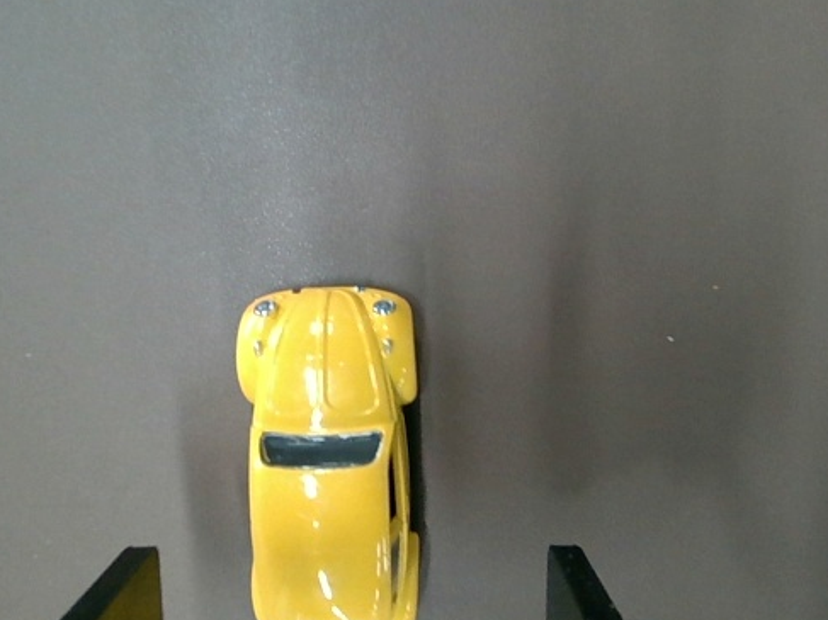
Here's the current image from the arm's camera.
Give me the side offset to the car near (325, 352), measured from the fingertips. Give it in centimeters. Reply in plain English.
About 0.6 centimeters to the left.

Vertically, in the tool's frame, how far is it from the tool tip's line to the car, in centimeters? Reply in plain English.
Go 5.4 centimeters up.

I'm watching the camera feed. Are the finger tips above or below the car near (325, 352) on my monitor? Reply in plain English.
In the image, the finger tips are below the car near (325, 352).

